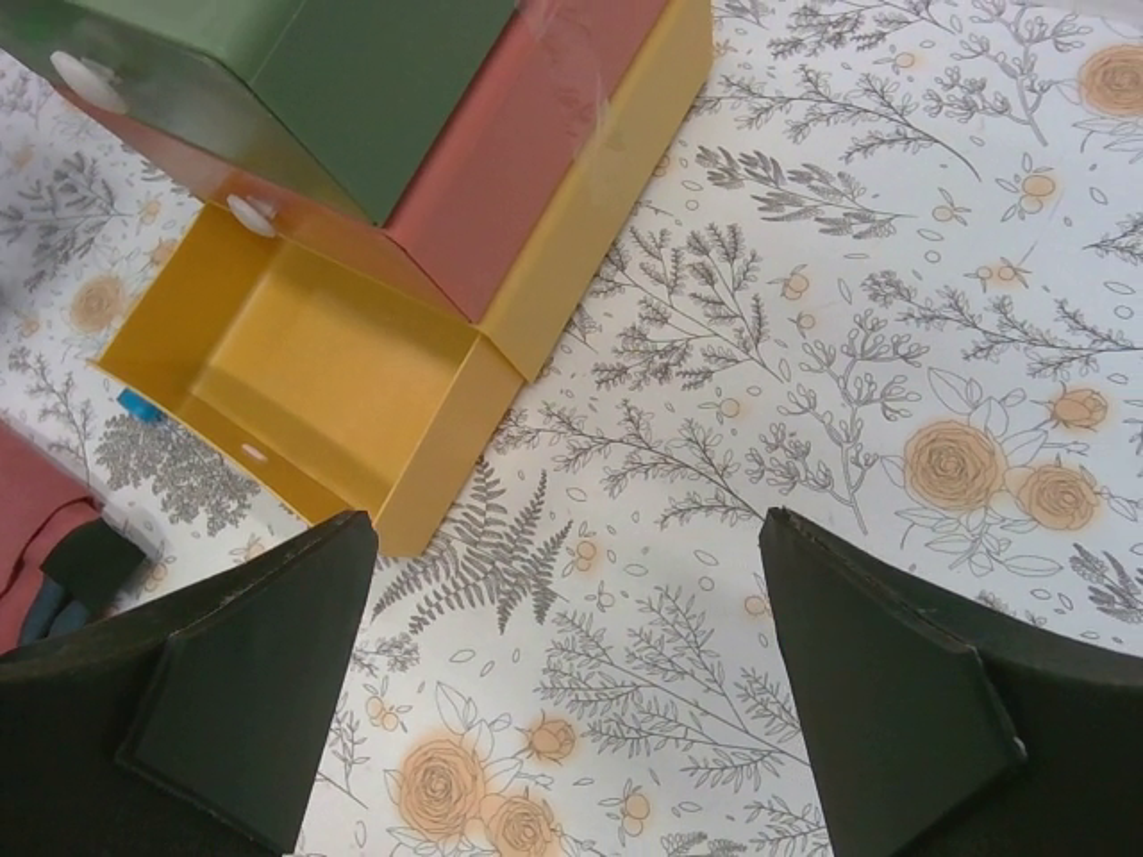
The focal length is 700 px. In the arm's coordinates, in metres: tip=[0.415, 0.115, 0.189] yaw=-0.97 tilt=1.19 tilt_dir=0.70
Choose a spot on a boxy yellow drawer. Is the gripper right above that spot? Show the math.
Boxy yellow drawer: at (354, 397)
Spot straight below the gripper: (663, 595)
Offset right in the image ≈ -0.160 m
Offset up in the image ≈ 0.106 m
Image right, in the arm's axes = (cos(yaw), sin(yaw)) = (cos(-0.97), sin(-0.97)) = (0.565, -0.825)
Image up, in the arm's axes = (-sin(yaw), cos(yaw)) = (0.825, 0.565)
Move = offset right × image right + offset up × image up = -0.160 × (0.565, -0.825) + 0.106 × (0.825, 0.565) = (-0.003, 0.192) m
Target = tip + move = (0.415, 0.115) + (-0.003, 0.192) = (0.412, 0.307) m
Length of the move = √((-0.003)² + 0.192²) = 0.192 m
Lined up (within 0.02 m)? 0.192 ≥ 0.02, so no
